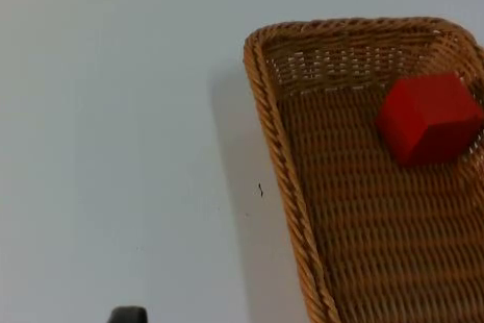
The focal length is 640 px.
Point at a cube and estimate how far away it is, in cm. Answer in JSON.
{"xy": [431, 117], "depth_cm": 46.0}
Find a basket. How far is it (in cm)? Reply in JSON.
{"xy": [276, 143], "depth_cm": 44.6}
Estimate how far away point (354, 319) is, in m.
0.42
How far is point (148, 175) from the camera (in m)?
0.51
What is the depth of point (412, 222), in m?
0.47
